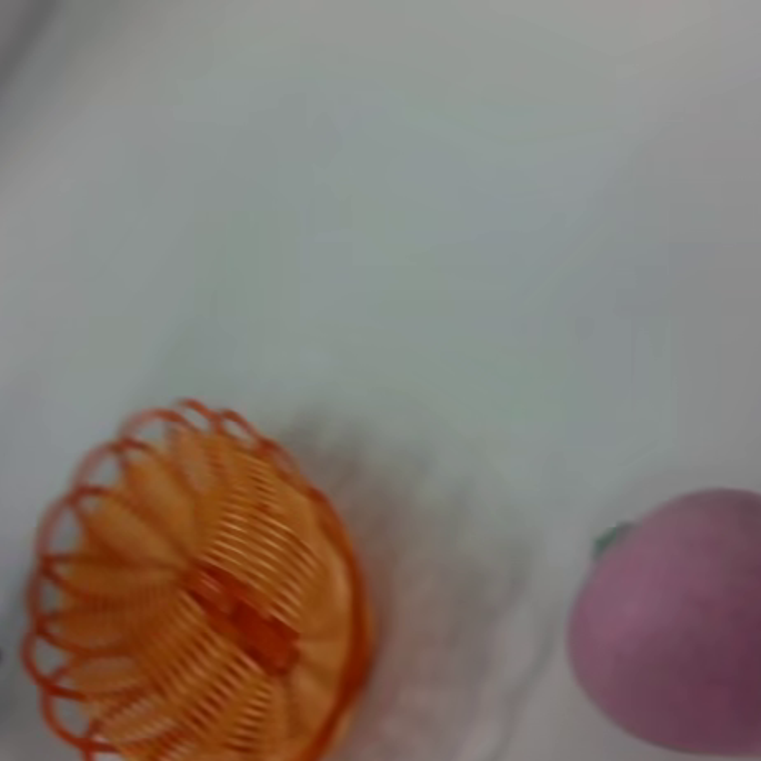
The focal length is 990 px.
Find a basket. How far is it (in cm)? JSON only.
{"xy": [183, 610], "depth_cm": 38.8}
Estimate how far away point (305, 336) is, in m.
0.43
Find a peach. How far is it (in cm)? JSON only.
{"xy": [702, 616], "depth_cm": 22.1}
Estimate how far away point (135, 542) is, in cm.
41.3
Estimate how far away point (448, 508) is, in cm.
33.7
